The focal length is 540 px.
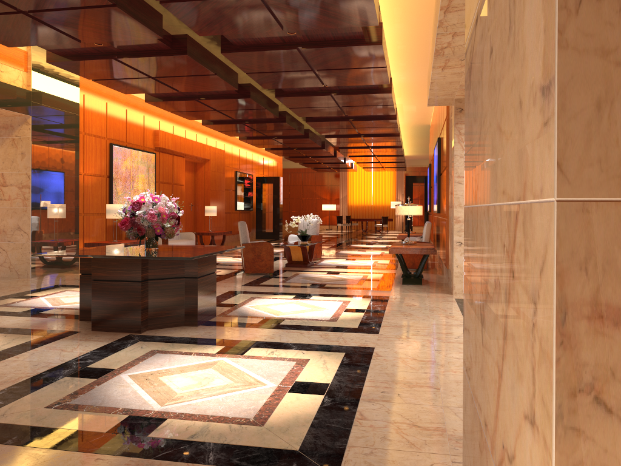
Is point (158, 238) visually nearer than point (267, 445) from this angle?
No

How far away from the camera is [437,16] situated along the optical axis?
452 centimetres

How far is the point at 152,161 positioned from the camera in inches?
523

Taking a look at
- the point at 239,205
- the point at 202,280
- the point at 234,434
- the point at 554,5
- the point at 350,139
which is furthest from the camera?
the point at 239,205

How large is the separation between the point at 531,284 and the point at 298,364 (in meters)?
3.44

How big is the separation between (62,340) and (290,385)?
95.3 inches

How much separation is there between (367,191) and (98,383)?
1143 inches

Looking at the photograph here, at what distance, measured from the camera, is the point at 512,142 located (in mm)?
1033

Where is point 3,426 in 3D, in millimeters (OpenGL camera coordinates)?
(-1652, -1160, -2897)

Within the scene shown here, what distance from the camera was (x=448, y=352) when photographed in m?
4.45

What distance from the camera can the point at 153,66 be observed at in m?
7.93

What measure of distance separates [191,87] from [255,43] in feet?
8.30

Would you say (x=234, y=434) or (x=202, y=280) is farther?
(x=202, y=280)

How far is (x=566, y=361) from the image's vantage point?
72 centimetres

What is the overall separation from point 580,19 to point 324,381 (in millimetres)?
3315

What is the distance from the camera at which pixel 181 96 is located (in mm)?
10434

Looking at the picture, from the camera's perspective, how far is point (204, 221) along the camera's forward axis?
1685cm

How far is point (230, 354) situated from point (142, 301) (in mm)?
1237

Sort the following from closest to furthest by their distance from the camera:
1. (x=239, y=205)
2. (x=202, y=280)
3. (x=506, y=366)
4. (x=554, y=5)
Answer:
(x=554, y=5), (x=506, y=366), (x=202, y=280), (x=239, y=205)

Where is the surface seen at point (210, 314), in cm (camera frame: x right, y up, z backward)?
(-107, -109, -573)

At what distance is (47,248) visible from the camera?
9.50 m

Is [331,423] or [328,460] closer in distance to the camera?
[328,460]

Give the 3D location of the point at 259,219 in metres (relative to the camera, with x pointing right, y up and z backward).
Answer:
(-2.05, -0.34, -21.54)
